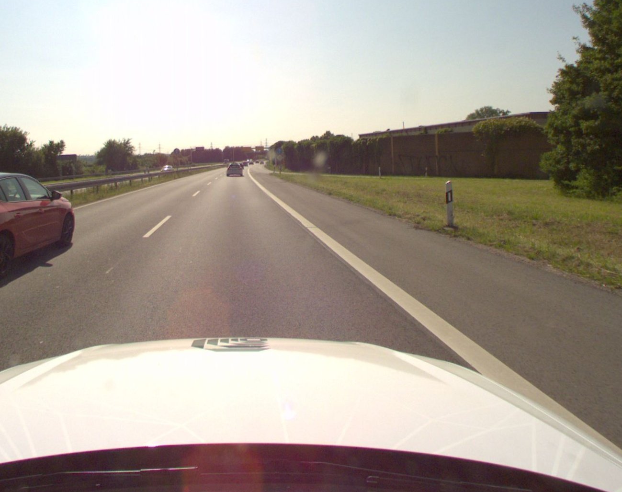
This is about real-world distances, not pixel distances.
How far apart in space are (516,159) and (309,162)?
3301 cm

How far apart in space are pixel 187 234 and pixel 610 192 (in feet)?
70.6

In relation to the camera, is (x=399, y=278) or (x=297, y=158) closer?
(x=399, y=278)

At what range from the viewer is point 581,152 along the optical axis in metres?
26.8

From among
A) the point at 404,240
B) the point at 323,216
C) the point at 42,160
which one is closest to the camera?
the point at 404,240

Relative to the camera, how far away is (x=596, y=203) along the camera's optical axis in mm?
21771

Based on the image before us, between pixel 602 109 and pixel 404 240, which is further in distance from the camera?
pixel 602 109

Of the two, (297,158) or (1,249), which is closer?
(1,249)

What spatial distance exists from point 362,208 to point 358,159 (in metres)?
46.8

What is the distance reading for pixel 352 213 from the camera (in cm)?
1388

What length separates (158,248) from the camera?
316 inches

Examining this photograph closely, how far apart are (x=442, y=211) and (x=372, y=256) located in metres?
8.65

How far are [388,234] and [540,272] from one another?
3.47 m

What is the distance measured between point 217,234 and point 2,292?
4.96 m

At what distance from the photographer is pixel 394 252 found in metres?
8.24

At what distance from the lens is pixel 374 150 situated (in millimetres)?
58780

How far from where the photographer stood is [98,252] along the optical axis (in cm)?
766

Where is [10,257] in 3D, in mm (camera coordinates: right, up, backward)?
(-4211, -223, -5976)

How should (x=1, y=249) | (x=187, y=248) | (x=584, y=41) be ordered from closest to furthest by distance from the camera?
(x=1, y=249)
(x=187, y=248)
(x=584, y=41)

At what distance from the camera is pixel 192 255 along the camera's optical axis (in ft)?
25.0

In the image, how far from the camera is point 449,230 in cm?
1055

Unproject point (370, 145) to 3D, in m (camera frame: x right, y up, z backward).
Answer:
(6.98, 12.42, -59.08)

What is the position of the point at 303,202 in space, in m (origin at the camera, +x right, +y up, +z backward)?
(-0.40, 1.63, -17.67)
